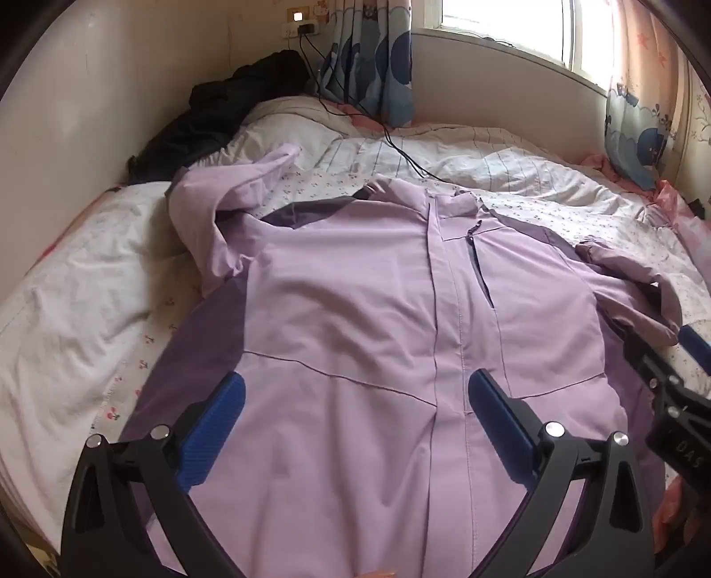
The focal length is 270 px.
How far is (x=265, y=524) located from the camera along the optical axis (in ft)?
0.42

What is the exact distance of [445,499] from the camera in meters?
0.14

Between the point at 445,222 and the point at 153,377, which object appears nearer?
the point at 153,377

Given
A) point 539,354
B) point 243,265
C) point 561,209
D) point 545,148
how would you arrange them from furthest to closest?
1. point 545,148
2. point 561,209
3. point 243,265
4. point 539,354

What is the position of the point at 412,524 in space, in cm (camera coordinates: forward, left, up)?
(12.6, -3.5, -14.1)

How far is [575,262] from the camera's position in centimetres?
31.3

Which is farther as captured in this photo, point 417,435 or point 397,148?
point 397,148

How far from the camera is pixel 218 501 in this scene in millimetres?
141

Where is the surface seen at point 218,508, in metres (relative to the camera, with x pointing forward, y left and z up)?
(0.137, 0.101, -0.153)

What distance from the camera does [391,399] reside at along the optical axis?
19.2cm

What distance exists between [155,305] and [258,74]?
0.75m

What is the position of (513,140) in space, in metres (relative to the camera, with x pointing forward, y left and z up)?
(0.701, -0.533, 0.537)

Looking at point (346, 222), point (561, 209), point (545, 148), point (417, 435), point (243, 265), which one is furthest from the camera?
point (545, 148)

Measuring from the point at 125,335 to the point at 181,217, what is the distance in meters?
0.15

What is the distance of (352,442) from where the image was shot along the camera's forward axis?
0.563 feet

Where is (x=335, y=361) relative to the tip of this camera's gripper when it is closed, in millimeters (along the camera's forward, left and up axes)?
(88, 17, -16)

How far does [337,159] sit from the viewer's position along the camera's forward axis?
0.59m

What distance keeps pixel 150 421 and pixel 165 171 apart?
52.5 cm

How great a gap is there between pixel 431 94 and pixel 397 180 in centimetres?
63.8

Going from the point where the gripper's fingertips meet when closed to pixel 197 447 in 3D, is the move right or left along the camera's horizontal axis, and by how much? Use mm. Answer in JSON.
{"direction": "left", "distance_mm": 49}

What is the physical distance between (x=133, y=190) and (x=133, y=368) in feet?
1.09

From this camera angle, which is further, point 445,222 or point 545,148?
point 545,148

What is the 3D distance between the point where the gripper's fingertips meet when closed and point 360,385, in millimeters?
78

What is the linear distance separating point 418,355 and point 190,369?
0.668ft

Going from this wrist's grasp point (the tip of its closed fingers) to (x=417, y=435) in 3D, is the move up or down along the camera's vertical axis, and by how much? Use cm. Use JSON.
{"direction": "down", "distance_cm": 6.1}

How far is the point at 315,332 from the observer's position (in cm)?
23.7

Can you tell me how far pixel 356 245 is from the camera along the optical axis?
0.34 metres
